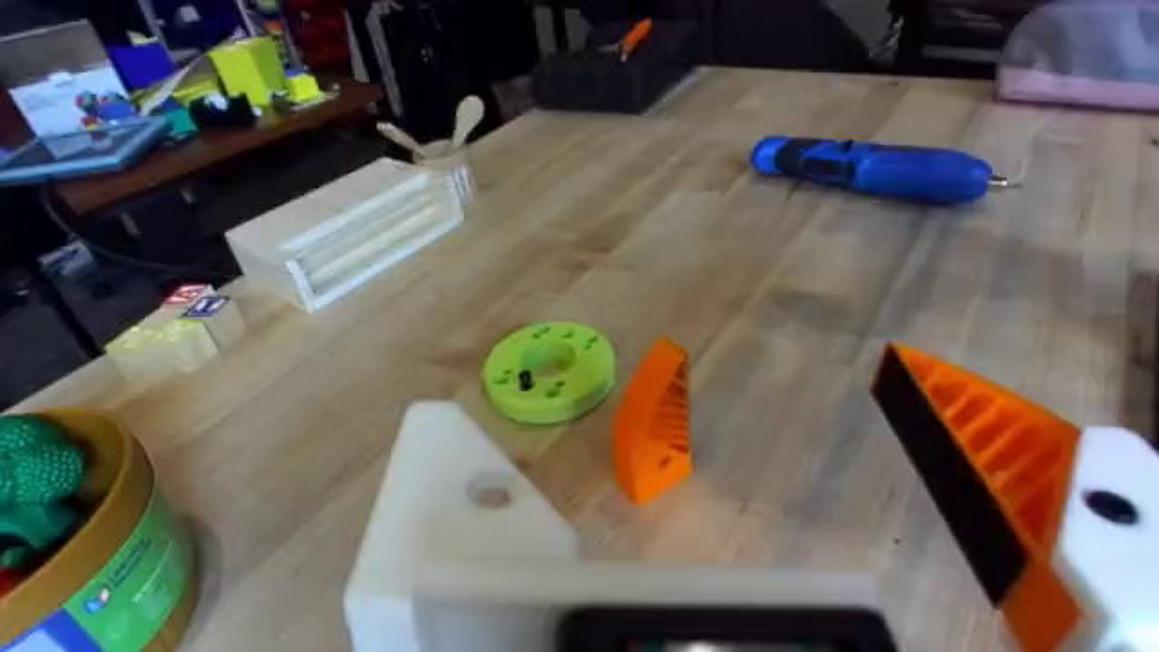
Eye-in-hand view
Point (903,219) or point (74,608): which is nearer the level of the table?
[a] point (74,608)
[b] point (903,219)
[b]
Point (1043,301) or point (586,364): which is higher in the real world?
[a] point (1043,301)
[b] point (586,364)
[b]
